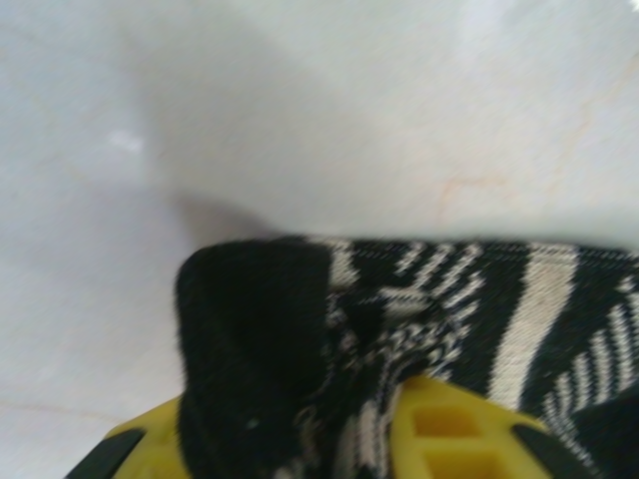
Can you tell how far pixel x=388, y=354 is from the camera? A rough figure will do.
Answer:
7 cm.
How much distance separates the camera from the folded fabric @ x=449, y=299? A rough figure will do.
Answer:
9 cm.
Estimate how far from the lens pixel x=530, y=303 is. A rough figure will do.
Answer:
9 cm.
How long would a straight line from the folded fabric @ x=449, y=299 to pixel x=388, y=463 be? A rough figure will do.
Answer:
4 cm.
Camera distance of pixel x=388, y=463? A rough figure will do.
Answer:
6 cm.
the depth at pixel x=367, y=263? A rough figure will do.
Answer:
8 cm.
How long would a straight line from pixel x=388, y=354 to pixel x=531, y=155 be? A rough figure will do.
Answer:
5 cm.
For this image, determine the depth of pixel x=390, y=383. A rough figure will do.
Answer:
7 cm.
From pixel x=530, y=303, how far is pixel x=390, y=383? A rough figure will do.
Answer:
4 cm.
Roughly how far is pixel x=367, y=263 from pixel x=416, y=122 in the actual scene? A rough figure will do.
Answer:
3 cm.
